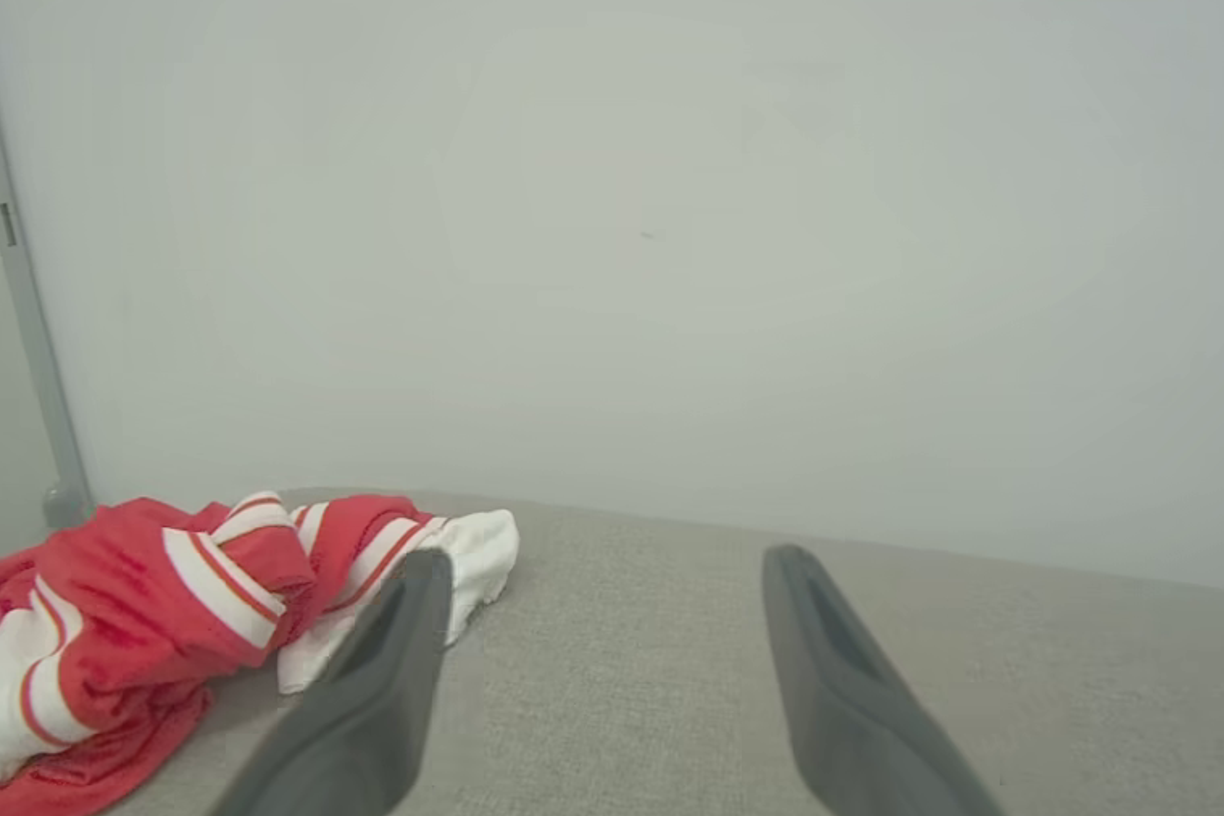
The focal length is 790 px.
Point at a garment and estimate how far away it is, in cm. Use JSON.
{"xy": [33, 707], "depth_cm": 25.9}
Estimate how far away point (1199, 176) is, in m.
0.548
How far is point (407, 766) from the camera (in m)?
0.086
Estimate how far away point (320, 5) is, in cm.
60.9
